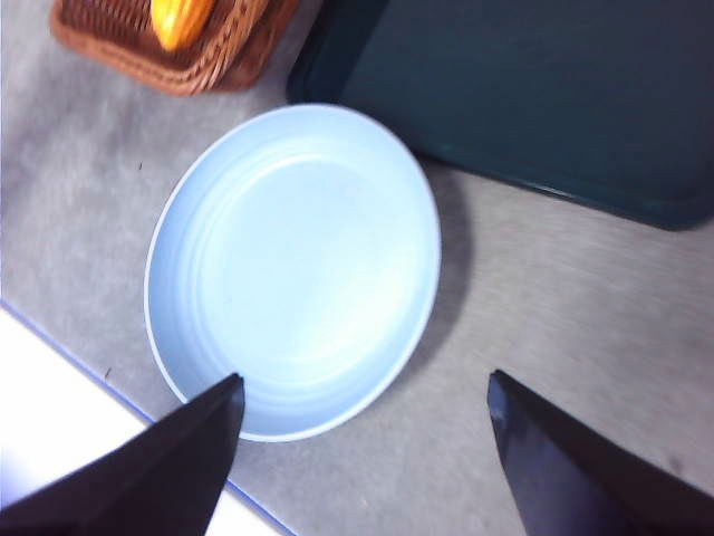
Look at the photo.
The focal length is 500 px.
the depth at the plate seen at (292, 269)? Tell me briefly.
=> It's roughly 0.316 m from the lens.
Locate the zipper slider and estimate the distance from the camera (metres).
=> I don't see any zipper slider in this image.
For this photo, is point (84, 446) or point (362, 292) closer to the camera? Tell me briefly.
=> Closer: point (362, 292)
